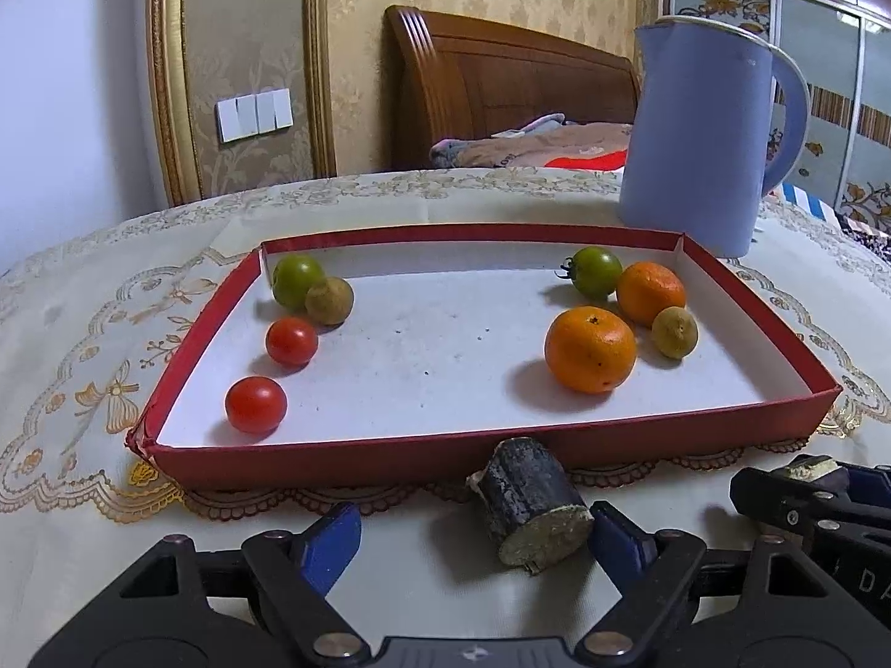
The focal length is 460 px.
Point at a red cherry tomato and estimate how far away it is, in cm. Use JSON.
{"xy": [254, 401], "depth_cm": 17.9}
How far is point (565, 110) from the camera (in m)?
1.51
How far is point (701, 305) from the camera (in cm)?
28.8
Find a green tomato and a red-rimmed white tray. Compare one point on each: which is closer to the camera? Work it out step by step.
Green tomato: at (593, 268), depth ≈ 26.9 cm
Red-rimmed white tray: at (435, 370), depth ≈ 23.0 cm
Comparison: 23.0 < 26.9
Answer: red-rimmed white tray
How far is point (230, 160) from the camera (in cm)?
74.0
